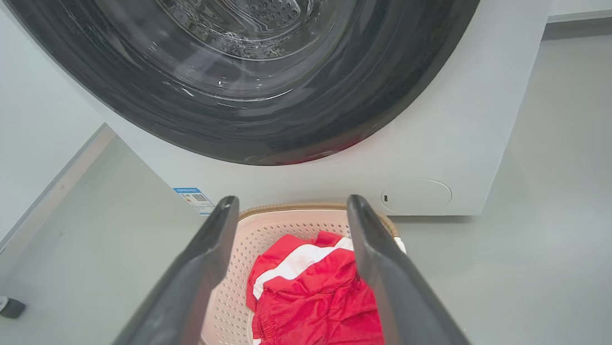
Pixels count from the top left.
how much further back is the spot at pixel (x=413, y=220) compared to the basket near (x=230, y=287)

0.096 m

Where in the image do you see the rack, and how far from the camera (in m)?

rack not found

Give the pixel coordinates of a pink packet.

not visible

